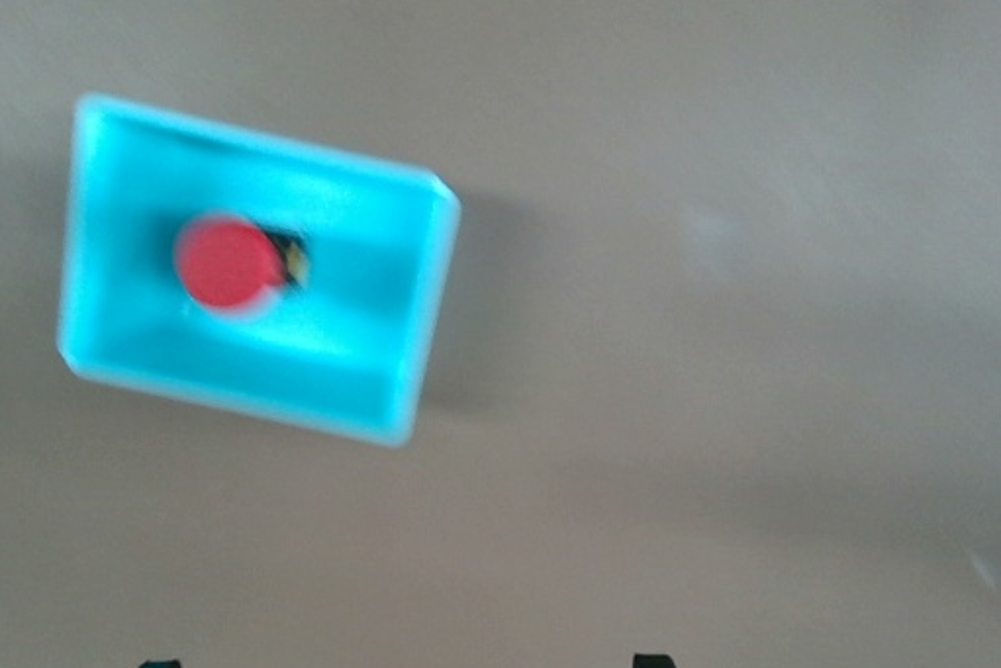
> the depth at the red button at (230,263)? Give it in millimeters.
291 millimeters
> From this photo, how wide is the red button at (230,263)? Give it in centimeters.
4 centimeters
